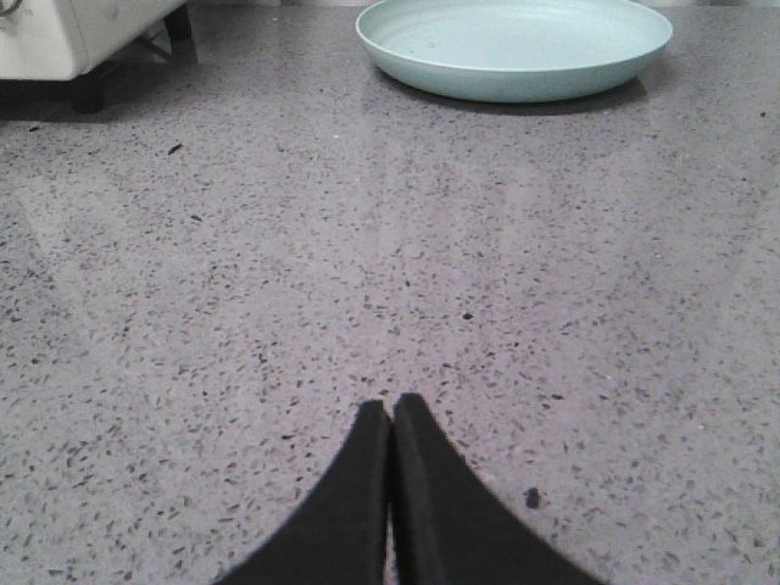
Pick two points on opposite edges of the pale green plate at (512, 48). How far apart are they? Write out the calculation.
Physical size ≈ 17.2 cm
Edge pixels: (367, 51), (661, 51)
Size in pixels = 661 - 367 = 294 px
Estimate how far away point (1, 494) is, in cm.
15.5
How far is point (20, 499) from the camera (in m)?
0.154
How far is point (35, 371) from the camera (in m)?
0.190
